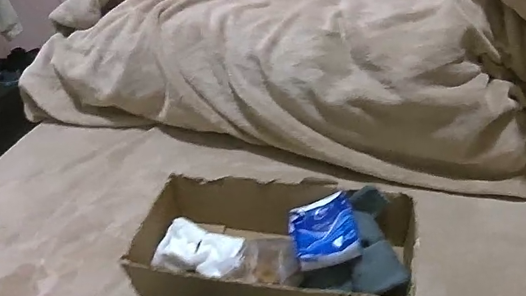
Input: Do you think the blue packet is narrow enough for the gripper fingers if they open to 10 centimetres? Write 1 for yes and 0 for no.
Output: 1
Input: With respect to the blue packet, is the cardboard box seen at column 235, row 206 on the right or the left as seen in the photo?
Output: Left.
